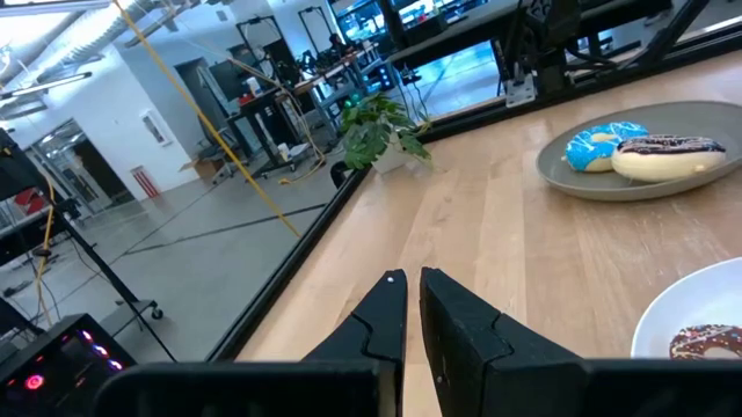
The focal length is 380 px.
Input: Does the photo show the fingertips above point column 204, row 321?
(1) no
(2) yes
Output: 2
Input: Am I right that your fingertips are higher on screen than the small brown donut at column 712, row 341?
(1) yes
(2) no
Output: 1
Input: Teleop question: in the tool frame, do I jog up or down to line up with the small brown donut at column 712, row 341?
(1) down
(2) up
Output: 1
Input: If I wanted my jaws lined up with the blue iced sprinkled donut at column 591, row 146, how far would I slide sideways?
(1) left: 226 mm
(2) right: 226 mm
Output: 2
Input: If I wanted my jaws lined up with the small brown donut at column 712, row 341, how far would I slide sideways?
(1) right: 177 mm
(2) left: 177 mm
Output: 1
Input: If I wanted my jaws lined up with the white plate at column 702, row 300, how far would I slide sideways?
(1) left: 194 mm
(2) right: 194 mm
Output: 2
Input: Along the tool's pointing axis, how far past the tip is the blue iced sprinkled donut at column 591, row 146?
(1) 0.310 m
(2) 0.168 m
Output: 1
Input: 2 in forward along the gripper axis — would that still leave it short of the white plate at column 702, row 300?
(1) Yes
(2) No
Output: 1
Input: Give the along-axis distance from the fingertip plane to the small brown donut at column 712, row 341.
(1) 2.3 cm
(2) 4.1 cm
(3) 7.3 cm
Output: 3
